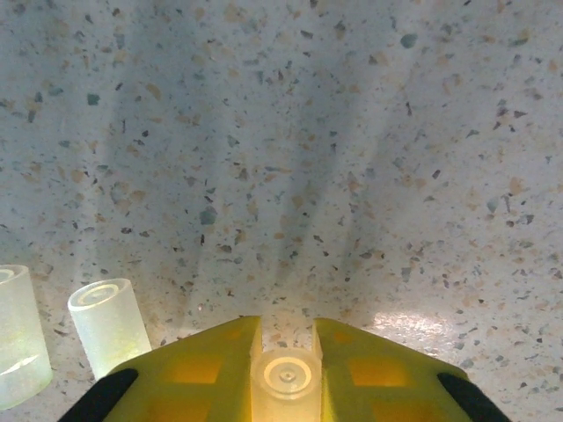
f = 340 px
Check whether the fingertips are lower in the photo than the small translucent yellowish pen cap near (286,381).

no

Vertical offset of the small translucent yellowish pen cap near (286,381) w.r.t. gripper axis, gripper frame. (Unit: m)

down: 0.006 m

